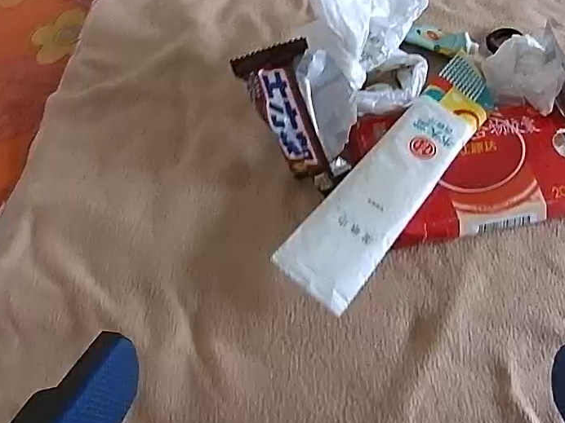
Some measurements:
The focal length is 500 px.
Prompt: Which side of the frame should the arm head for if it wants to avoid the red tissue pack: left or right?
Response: Left.

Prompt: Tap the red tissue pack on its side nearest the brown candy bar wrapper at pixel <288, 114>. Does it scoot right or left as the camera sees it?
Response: Right.

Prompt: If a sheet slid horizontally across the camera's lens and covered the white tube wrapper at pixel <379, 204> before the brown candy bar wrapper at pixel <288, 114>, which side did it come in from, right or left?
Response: Right.

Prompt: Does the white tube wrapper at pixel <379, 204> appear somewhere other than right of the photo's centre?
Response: No.

